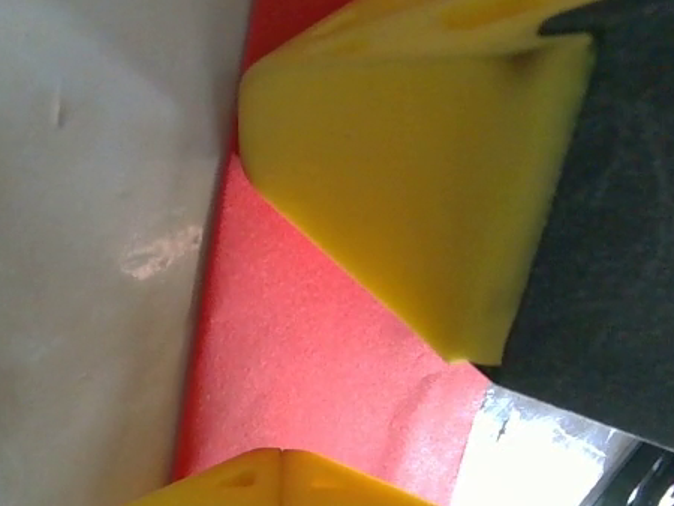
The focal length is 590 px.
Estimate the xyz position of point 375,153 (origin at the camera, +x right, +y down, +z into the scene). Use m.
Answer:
(0.004, -0.010, 0.059)

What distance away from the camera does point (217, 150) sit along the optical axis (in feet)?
0.250

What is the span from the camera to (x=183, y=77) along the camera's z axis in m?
0.069

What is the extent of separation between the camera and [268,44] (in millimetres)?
76

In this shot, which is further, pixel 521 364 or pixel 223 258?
pixel 223 258

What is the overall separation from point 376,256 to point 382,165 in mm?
10

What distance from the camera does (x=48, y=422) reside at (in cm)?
7.1

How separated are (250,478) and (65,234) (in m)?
0.041

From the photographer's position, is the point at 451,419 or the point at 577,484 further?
the point at 577,484

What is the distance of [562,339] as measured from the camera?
2.27 inches

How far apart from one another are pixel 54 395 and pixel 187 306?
0.021 metres

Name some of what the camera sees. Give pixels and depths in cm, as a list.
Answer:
- sheet (301, 336): 10.1 cm

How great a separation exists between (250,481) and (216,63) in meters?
0.055

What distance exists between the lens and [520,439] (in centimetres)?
20.0

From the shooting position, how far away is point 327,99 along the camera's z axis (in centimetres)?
6.1

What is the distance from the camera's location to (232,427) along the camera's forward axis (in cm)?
9.6

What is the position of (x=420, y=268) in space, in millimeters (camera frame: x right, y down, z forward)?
(8, 2, 60)

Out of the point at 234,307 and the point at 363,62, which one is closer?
the point at 363,62
